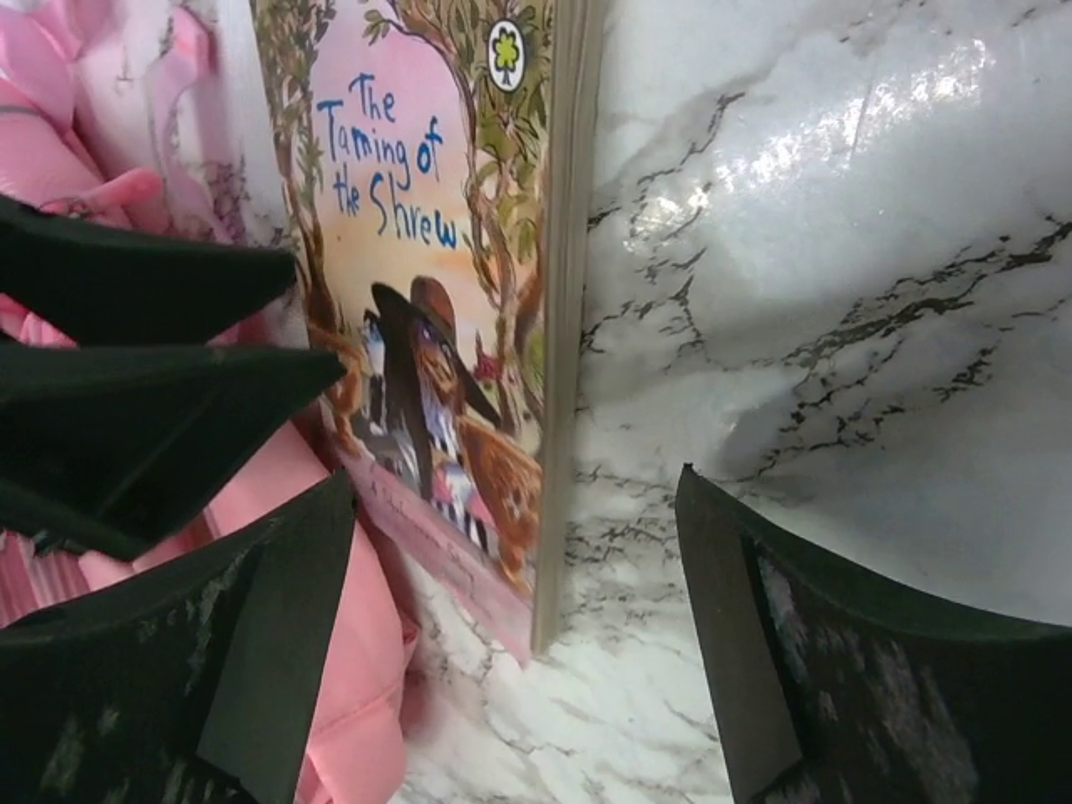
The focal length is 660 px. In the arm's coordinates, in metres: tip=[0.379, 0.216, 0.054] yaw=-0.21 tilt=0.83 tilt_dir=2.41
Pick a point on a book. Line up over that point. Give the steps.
Book: at (432, 121)
Where the gripper would land: (614, 430)
Error right in the picture ≈ -0.049 m
Error up in the picture ≈ 0.073 m
Picture right, in the arm's axes = (cos(yaw), sin(yaw)) = (cos(-0.21), sin(-0.21)) = (0.978, -0.208)
Picture up, in the arm's axes = (-sin(yaw), cos(yaw)) = (0.208, 0.978)
Move = error right × picture right + error up × picture up = -0.049 × (0.978, -0.208) + 0.073 × (0.208, 0.978) = (-0.033, 0.082) m
Goal = tip + move = (0.379, 0.216) + (-0.033, 0.082) = (0.346, 0.298) m
Distance to move = √((-0.033)² + 0.082²) = 0.088 m
Already lined up (within 0.02 m)? 0.088 ≥ 0.02, so no
